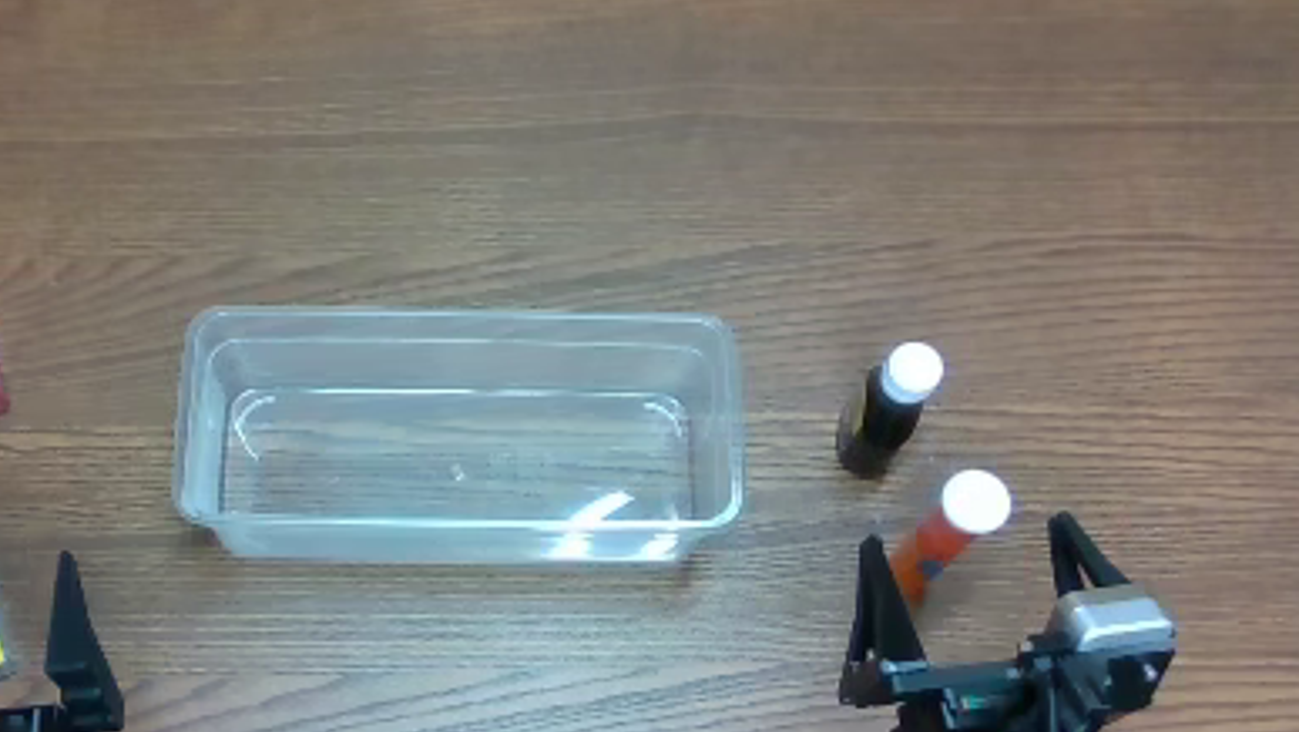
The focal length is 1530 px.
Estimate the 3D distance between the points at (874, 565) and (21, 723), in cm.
40.2
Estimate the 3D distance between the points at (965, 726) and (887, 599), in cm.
6.6
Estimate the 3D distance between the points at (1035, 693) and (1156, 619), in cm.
7.2
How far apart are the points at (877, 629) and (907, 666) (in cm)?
2.3
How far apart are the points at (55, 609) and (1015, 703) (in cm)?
44.1
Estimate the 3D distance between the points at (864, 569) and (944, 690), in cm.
8.0
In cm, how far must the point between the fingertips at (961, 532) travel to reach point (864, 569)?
5.4
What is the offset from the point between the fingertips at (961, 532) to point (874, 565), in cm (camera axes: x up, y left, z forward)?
-1.5, 4.9, -2.2
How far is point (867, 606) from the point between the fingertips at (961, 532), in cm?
6.1
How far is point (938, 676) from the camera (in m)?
0.687
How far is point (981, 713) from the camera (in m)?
0.682
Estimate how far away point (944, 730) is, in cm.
69.2
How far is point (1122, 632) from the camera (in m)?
0.711
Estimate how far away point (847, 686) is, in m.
0.737
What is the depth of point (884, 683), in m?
0.688
